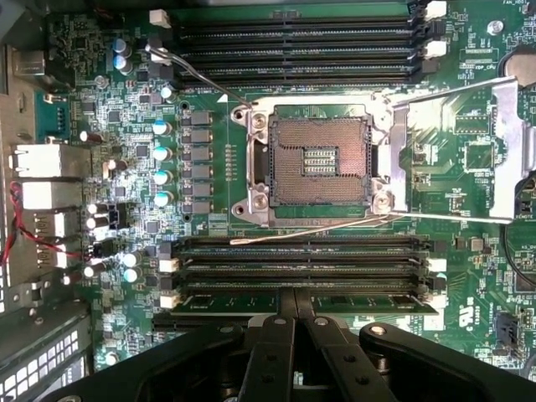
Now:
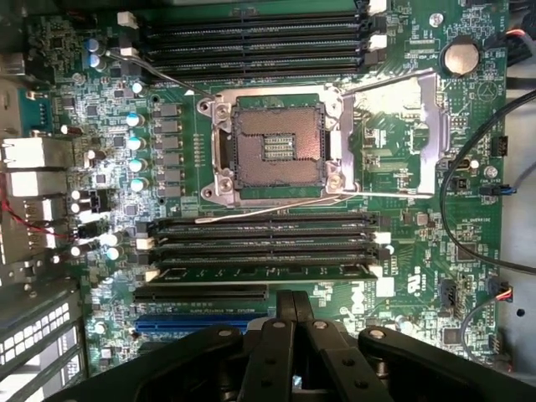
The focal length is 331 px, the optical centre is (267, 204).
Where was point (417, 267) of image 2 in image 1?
[470, 298]
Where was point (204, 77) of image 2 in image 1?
[240, 83]
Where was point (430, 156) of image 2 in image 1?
[508, 175]
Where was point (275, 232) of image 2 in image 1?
[313, 255]
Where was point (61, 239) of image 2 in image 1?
[73, 257]
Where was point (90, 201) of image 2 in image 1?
[107, 216]
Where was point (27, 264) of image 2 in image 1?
[34, 286]
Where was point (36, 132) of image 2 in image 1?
[51, 139]
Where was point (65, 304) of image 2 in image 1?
[75, 332]
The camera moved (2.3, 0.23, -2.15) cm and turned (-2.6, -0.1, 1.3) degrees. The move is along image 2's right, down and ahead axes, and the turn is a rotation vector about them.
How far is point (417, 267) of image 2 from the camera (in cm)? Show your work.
In image 1: (470, 298)
Lens distortion: small
Without the rotation = (470, 298) rotated by (2.6, 0.1, -1.3) degrees = (470, 277)
Parallax in x = 470 - 417 = 53 px
Pixels from centre = 470 - 267 = 203 px
Depth = (focal length · move right - pixels from centre · move ahead) / parallax = (331 · 2.3 - 203 · (-2.15)) / 53 = (761.3 - (-436.45)) / 53 = 1197.75 / 53 = 22.6 cm
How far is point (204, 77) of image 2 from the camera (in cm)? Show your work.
In image 1: (240, 83)
Lens distortion: small
Without the rotation = (240, 83) rotated by (2.6, 0.1, -1.3) degrees = (237, 66)
Parallax in x = 237 - 204 = 33 px
Pixels from centre = 237 - 267 = -30 px
Depth = (focal length · move right - pixels from centre · move ahead) / parallax = (331 · 2.3 - (-30) · (-2.15)) / 33 = (761.3 - 64.5) / 33 = 696.8 / 33 = 21.1 cm
